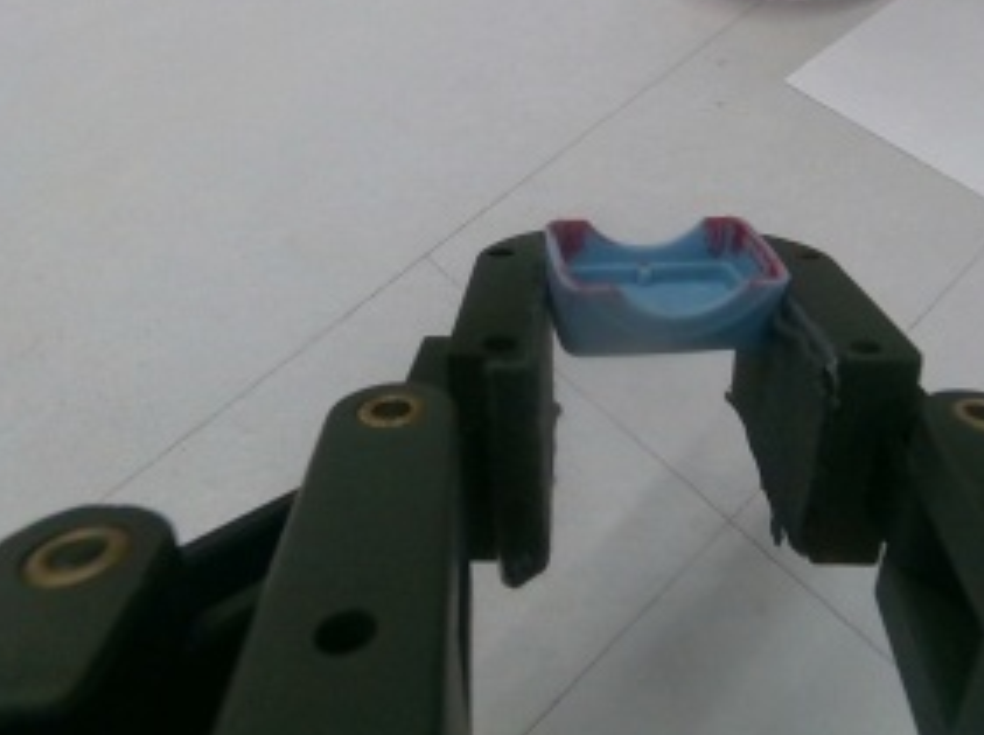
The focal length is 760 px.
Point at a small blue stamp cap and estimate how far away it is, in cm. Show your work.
Pixel: (660, 281)
Edge pixels: (551, 289), (789, 284)
Size in pixels = sqrt((789 - 551)^2 + (289 - 284)^2) = 238 px
True size: about 3.1 cm
Depth = focal length * true size / size in pixels = 760 * 3.1 / 238 = 9.9 cm
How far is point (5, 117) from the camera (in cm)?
21.7
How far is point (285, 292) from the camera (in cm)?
17.2
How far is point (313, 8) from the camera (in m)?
0.230
